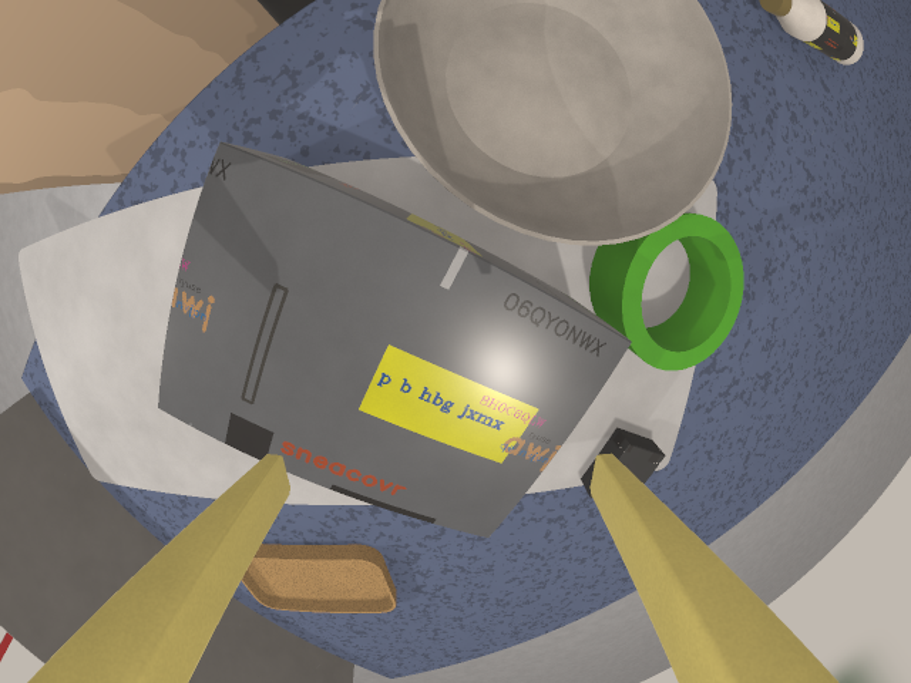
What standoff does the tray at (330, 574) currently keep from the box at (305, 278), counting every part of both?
144 mm
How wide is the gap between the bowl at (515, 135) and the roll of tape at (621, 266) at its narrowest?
8 mm
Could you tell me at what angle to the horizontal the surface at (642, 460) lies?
0°
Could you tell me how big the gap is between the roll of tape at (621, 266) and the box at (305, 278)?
15 mm
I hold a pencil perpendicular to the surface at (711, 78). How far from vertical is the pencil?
80°
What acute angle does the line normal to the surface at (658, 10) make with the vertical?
65°
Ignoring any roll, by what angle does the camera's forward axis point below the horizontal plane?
69°
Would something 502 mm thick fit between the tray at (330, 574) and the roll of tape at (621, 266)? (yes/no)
no
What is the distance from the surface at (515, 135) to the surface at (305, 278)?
150 mm
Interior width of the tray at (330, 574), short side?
102 mm
